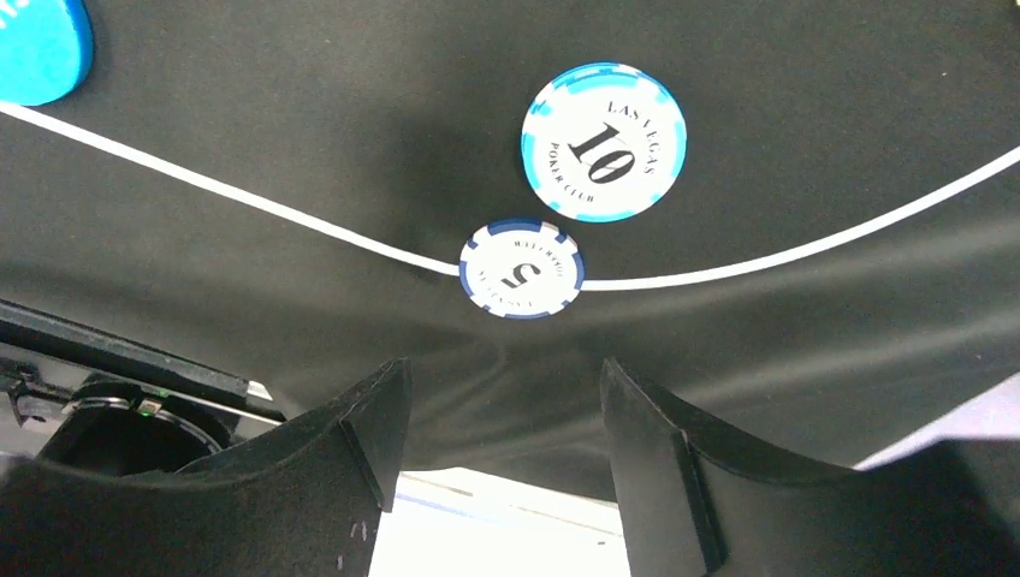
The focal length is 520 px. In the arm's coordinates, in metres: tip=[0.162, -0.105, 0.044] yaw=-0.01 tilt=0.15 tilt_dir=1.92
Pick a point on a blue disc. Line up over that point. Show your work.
Blue disc: at (522, 265)
Going straight down, the gripper lands at: (508, 289)
Gap right in the image ~ 0.005 m
Gap up in the image ~ 0.010 m
Image right, in the arm's axes = (cos(yaw), sin(yaw)) = (cos(-0.01), sin(-0.01)) = (1.000, -0.010)
Image up, in the arm's axes = (-sin(yaw), cos(yaw)) = (0.010, 1.000)
Move = gap right * image right + gap up * image up = 0.005 * (1.000, -0.010) + 0.010 * (0.010, 1.000) = (0.005, 0.010) m
New position = tip + move = (0.162, -0.105) + (0.005, 0.010) = (0.167, -0.095) m
Length of the move = sqrt(0.005**2 + 0.010**2) = 0.011 m
Lined up before the move (within 0.02 m)? 0.011 < 0.02, so yes
